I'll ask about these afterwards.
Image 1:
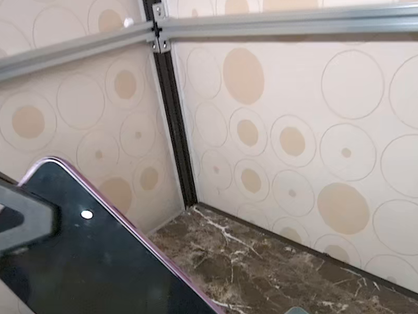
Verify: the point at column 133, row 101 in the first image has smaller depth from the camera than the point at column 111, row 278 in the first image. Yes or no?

no

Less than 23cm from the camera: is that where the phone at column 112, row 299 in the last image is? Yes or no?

yes

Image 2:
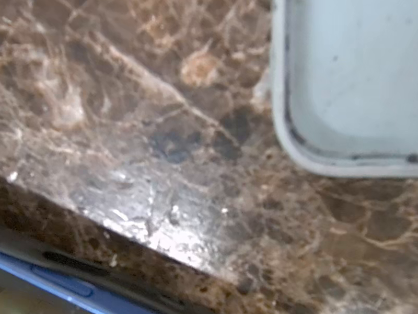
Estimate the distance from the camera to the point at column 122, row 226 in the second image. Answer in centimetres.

9.8cm

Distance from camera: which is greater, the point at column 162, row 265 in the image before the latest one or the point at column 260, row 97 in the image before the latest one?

the point at column 260, row 97 in the image before the latest one

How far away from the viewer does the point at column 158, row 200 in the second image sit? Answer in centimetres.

9.4cm

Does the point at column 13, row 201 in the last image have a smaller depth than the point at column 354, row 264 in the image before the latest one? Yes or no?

yes

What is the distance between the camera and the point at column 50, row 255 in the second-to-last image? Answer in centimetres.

18.9cm

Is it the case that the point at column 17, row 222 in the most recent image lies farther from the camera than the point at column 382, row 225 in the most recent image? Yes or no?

yes

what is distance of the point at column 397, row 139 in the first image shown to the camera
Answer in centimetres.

56.2cm

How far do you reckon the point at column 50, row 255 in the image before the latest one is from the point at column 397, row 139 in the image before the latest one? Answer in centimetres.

54.2cm

